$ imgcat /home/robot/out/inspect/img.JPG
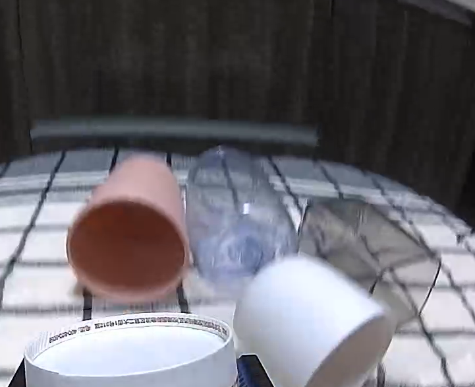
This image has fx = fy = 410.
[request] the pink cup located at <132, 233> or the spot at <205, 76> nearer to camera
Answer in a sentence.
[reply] Pretty sure it's the pink cup located at <132, 233>.
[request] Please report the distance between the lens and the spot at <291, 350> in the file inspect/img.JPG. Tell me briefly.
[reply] Approximately 16.5 cm.
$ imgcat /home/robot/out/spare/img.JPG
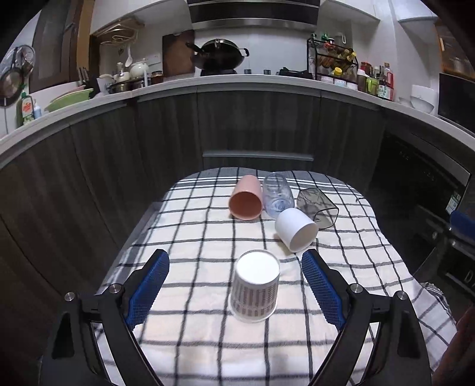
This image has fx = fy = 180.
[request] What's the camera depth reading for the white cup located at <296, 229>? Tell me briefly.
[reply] Looks like 29.2 cm.
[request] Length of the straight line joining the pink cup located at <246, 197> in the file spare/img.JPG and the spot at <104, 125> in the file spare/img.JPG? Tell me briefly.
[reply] roughly 72.6 cm
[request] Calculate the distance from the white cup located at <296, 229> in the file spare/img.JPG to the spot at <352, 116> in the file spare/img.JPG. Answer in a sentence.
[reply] It's about 81.5 cm.
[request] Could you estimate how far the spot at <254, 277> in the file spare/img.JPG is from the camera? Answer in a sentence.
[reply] It's 18.3 cm away.
